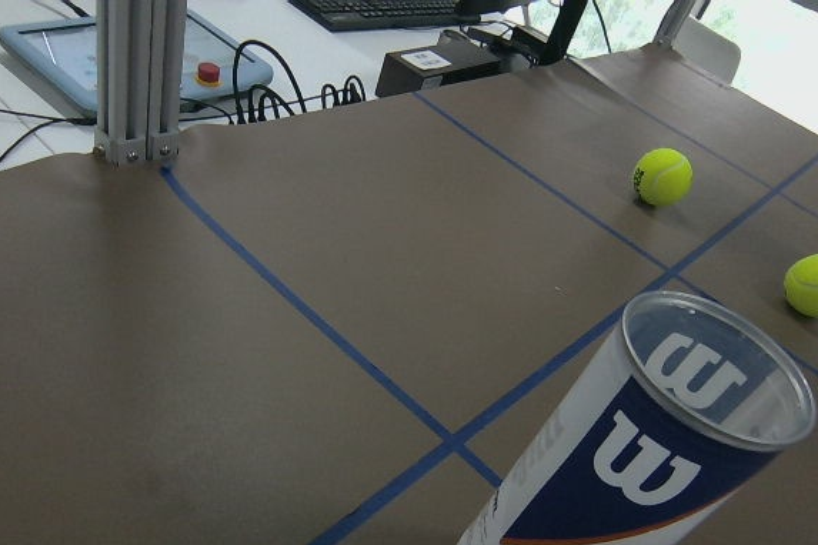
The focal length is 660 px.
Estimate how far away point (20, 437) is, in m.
0.376
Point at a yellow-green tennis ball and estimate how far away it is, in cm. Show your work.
Position in the image: (661, 177)
Opposite edges: (633, 176), (691, 176)
Apparent size = 691 - 633 = 58 px
Real size: about 6.6 cm
Depth = focal length * real size / apparent size = 660 * 6.6 / 58 = 75.1 cm
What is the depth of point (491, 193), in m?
0.728
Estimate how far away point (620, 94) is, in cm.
107.6
